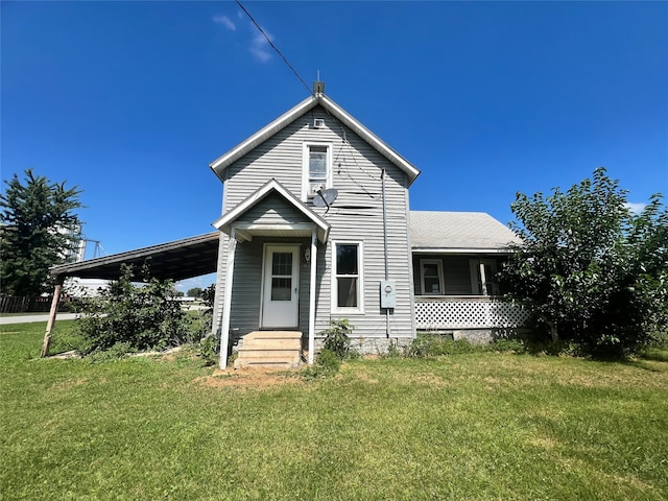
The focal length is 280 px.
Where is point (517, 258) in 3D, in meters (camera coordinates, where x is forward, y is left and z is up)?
(8.98, -5.84, -0.25)

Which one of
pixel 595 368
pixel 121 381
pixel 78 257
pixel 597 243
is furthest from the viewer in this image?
pixel 78 257

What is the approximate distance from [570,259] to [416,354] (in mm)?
5299

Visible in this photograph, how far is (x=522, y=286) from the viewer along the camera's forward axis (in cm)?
930

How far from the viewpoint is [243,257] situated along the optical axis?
320 inches

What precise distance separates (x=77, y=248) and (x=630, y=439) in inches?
1431

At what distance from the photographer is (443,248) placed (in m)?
9.83

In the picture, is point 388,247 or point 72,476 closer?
point 72,476

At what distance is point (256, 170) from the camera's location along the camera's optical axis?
8.66 metres

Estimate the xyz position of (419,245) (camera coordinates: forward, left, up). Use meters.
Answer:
(9.86, -2.97, 0.16)

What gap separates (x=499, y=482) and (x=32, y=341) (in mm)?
14050

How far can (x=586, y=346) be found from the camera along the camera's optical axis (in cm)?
814

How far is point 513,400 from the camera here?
467 centimetres

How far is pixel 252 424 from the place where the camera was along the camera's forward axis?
12.5ft

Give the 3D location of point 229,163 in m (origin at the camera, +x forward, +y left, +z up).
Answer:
(8.53, 3.17, 2.64)

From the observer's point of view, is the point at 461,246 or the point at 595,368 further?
the point at 461,246

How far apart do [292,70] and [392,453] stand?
8472mm

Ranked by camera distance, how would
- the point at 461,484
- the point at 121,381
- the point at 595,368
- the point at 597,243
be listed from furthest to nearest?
the point at 597,243 → the point at 595,368 → the point at 121,381 → the point at 461,484

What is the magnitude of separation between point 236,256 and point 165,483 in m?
5.95

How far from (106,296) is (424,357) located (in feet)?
31.0

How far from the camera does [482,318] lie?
931 centimetres

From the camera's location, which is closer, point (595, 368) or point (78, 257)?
point (595, 368)

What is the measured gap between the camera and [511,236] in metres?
11.8
